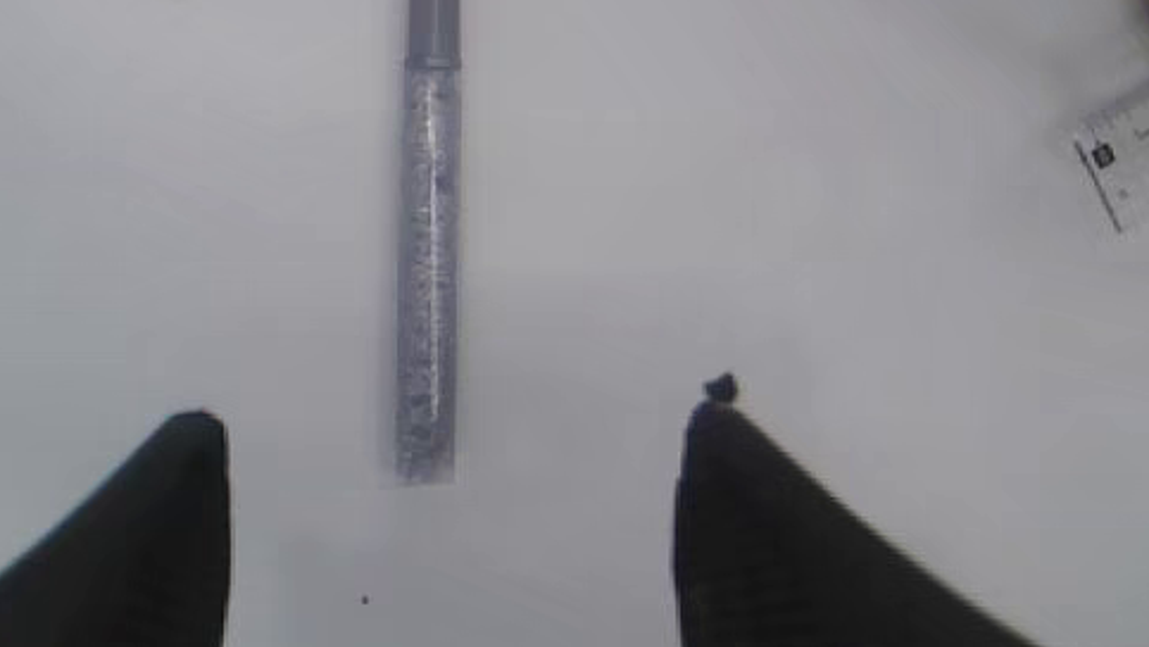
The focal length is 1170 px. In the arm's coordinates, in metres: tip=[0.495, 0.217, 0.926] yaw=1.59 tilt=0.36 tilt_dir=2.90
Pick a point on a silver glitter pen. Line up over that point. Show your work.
Silver glitter pen: pixel (434, 63)
Where the gripper would land: (382, 318)
Offset right in the image ≈ 0.011 m
Offset up in the image ≈ 0.061 m
Image right, in the arm's axes = (cos(yaw), sin(yaw)) = (cos(1.59), sin(1.59)) = (-0.019, 1.000)
Image up, in the arm's axes = (-sin(yaw), cos(yaw)) = (-1.000, -0.019)
Move = offset right * image right + offset up * image up = 0.011 * (-0.019, 1.000) + 0.061 * (-1.000, -0.019) = (-0.061, 0.010) m
New position = tip + move = (0.495, 0.217) + (-0.061, 0.010) = (0.434, 0.227) m
Distance to move = sqrt((-0.061)^2 + 0.010^2) = 0.062 m
Lined up already (within 0.02 m)? 0.062 >= 0.02, so no
